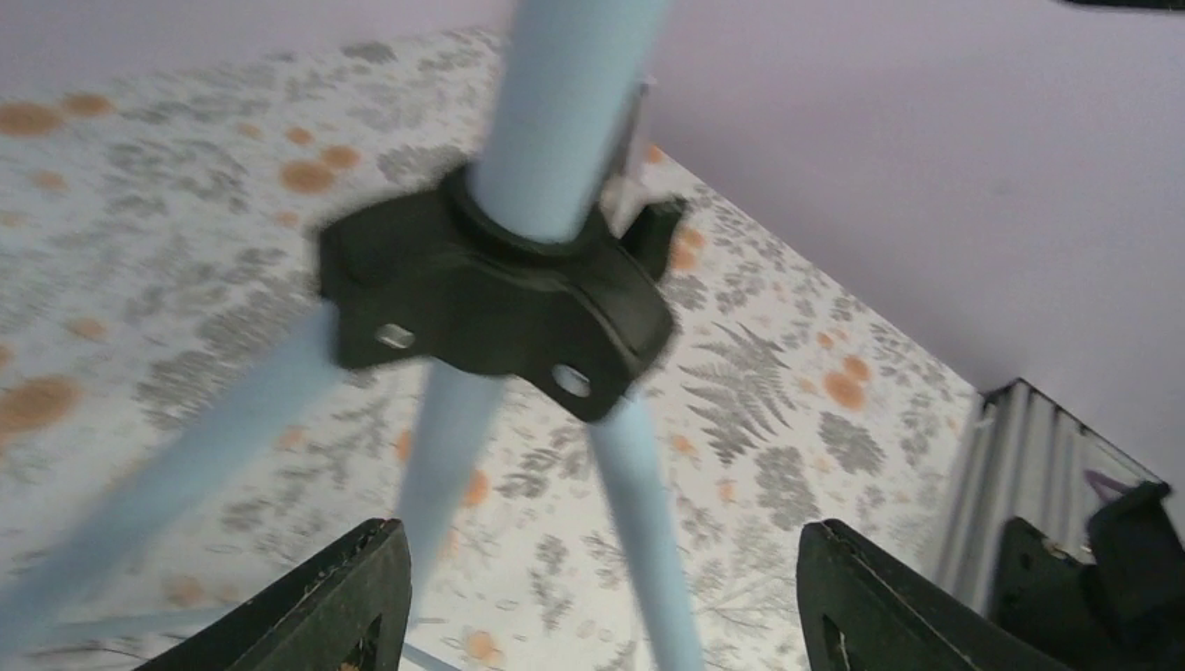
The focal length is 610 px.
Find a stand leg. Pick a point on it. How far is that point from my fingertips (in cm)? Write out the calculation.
Where the fingertips would meet: pixel (606, 552), depth: about 9.5 cm
Stand leg: pixel (623, 434), depth: about 11.5 cm
Ahead = object depth - fingertip depth = 11.5 - 9.5 = 2.0 cm
Right of the fingertips: about 0.4 cm
Down from the fingertips: about -1.5 cm
Straight-line distance = sqrt(ahead^2 + right^2 + down^2) = sqrt(2.0^2 + 0.4^2 + (-1.5)^2) = 2.5 cm
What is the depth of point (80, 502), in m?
0.284
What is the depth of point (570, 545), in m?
0.357
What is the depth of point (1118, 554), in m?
0.354
